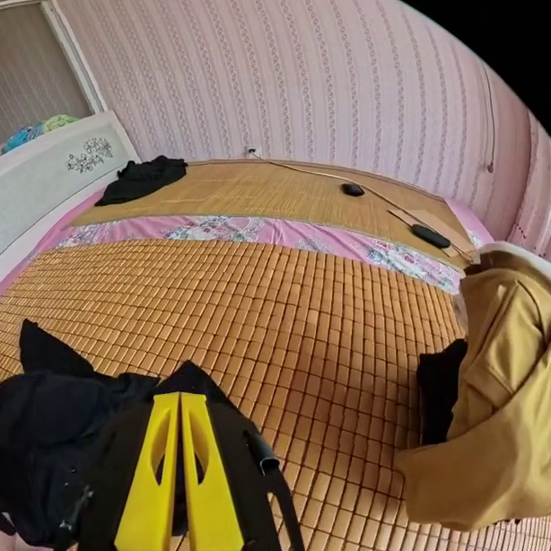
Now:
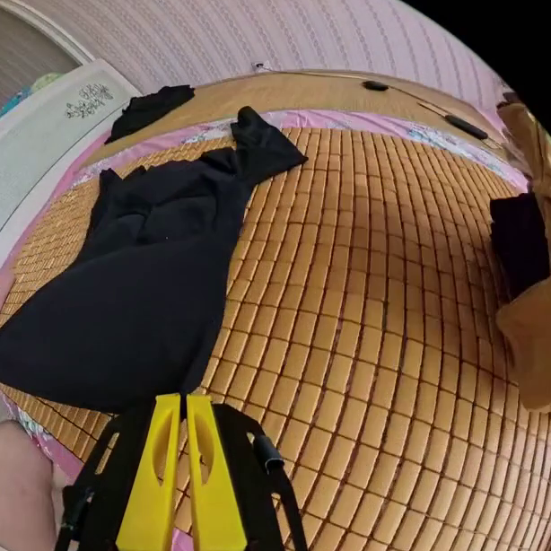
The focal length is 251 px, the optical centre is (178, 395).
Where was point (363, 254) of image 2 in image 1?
[299, 397]
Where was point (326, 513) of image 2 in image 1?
out of view
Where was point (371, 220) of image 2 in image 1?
[312, 363]
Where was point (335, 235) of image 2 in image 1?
[279, 376]
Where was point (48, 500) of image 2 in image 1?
out of view
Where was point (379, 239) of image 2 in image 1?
[314, 382]
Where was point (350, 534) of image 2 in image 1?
out of view
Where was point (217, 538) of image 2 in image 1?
on the gripper
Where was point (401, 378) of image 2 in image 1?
[309, 499]
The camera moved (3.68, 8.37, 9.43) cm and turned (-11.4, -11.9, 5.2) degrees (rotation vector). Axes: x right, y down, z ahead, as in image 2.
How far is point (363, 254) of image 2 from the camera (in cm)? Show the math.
In image 1: (299, 397)
Lens distortion: too large to triangulate
Depth ≈ 23.2 cm
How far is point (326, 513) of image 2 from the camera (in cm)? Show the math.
In image 1: out of view, so can't triangulate
Depth ≈ 19.6 cm
